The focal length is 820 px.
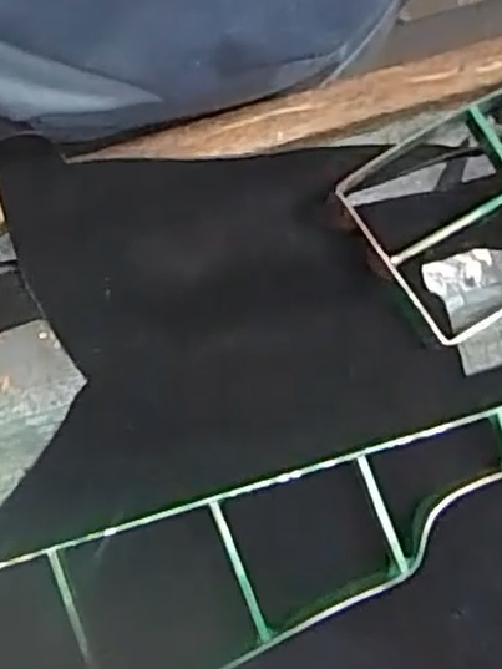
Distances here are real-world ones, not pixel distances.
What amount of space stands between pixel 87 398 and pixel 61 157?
0.138 m

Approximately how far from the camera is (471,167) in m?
0.509

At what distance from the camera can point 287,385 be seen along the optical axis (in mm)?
473

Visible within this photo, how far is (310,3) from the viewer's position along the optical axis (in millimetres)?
328

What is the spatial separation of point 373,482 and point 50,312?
0.655 ft

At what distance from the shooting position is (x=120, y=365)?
0.465 m

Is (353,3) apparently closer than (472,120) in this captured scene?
Yes

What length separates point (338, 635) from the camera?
0.459 metres

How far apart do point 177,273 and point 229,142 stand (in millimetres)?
82

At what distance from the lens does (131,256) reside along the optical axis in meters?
0.474

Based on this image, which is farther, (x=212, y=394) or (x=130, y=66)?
(x=212, y=394)

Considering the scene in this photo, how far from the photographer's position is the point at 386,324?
1.561 ft

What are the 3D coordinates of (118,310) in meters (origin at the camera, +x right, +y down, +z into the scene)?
(-0.077, -0.014, 0.469)

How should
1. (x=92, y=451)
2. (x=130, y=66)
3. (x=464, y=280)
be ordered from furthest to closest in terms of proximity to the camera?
1. (x=464, y=280)
2. (x=92, y=451)
3. (x=130, y=66)

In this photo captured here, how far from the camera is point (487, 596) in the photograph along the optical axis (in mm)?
471

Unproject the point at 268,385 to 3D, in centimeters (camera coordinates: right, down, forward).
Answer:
(0.9, 2.8, 47.2)

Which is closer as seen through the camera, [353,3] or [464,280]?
[353,3]

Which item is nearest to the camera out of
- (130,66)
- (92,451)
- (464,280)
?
(130,66)

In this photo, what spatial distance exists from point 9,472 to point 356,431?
192mm

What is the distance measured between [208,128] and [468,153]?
16.0cm

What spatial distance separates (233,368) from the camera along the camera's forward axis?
47.3 centimetres

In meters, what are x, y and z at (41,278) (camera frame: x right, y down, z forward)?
(-0.121, -0.033, 0.462)

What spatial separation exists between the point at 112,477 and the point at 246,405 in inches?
3.33
